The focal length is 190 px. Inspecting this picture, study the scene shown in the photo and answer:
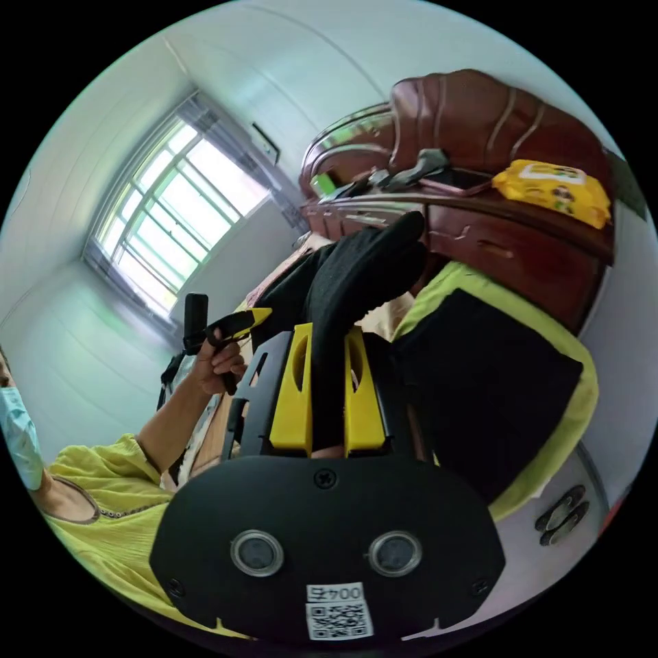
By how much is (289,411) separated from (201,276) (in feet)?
9.754

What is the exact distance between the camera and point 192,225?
1945 millimetres

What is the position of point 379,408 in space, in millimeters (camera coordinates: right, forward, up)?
(21, 70, -30)

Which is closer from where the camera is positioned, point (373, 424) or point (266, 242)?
point (373, 424)

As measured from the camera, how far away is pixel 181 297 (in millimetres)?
2393

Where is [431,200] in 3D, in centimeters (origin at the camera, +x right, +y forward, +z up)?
(17.1, 24.1, 21.5)

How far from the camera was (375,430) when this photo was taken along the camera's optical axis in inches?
2.46

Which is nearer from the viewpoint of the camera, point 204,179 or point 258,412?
point 258,412

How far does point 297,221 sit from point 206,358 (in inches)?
91.86

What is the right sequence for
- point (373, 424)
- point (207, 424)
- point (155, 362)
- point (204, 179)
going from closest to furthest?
1. point (373, 424)
2. point (207, 424)
3. point (204, 179)
4. point (155, 362)

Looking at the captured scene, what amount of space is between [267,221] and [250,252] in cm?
47.5

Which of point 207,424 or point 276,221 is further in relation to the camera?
point 276,221

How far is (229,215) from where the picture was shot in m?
2.019

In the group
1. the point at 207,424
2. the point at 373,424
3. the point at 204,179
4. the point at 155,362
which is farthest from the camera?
the point at 155,362

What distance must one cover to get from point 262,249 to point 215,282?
828 mm

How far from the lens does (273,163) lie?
62.95 inches

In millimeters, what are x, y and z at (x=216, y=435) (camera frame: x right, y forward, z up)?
(-581, 822, -539)

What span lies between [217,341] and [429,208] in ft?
1.295

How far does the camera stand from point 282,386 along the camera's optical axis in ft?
0.257

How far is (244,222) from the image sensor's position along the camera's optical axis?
2.099 metres

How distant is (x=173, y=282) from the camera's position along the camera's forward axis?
2.301m

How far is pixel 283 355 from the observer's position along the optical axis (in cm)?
9.3

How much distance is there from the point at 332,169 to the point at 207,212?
6.700 ft
